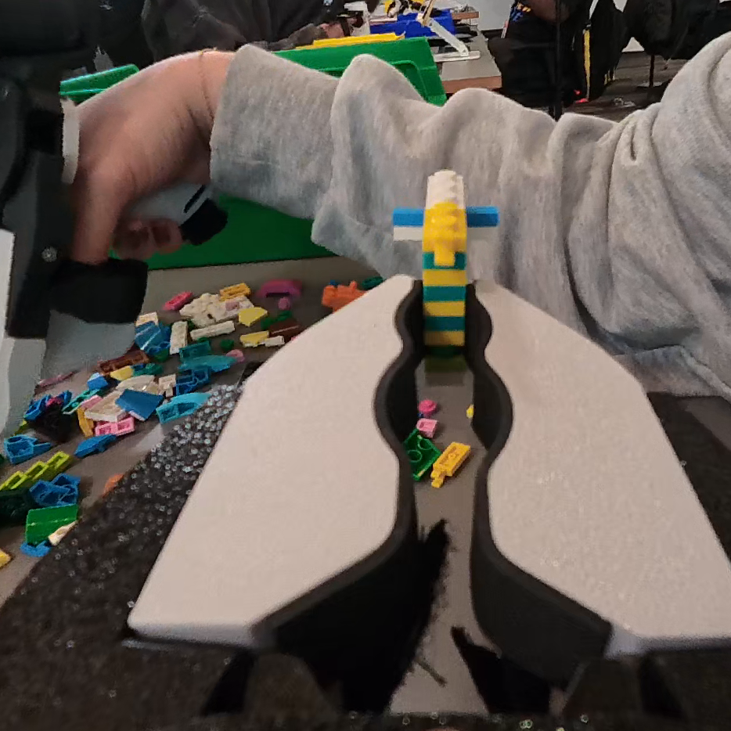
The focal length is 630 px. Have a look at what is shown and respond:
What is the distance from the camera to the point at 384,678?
0.591ft

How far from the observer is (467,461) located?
0.250 meters

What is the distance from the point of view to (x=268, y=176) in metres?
0.295

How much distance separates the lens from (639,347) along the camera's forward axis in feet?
0.888

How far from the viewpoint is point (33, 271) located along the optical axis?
0.836 ft

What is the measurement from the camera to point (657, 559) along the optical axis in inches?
2.67

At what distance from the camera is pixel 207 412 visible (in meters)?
0.095

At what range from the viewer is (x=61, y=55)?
0.260 metres
